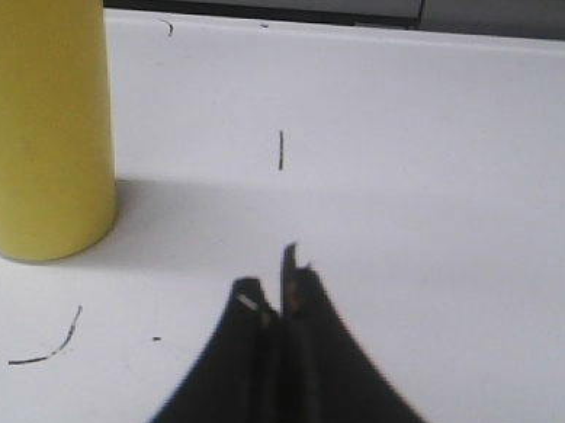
How far sideways must you move the gripper to be aligned with the seasoning bottle in inches? Leave out the unit. Positive means right.
-3.6
how far up or down should you move the gripper, in its own frame, to line up on the seasoning bottle in inches? Leave out the unit. Count down as positive.
-0.4
How far forward of the tool tip is the seasoning bottle, along the tool axis in inches? Leave out the unit.
6.0
